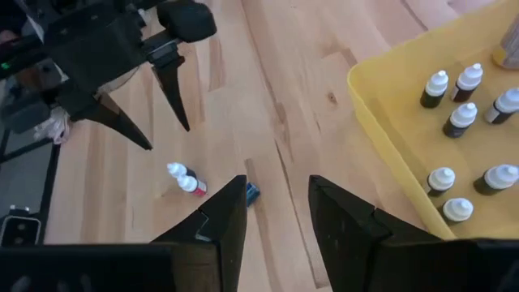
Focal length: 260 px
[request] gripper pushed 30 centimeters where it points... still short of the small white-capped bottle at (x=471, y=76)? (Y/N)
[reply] N
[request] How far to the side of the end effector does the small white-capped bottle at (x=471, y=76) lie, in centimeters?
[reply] 19.2 centimeters to the right, more or less.
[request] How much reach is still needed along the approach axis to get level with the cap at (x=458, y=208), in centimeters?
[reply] About 8.2 centimeters.
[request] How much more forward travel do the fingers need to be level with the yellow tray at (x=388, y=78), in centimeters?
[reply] 19.8 centimeters forward.
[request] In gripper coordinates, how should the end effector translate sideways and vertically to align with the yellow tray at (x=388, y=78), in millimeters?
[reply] You'd move 131 millimeters to the right and 22 millimeters up.
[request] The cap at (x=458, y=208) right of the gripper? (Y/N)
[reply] Y
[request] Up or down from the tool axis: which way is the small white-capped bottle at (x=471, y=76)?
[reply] The gripper should go up.
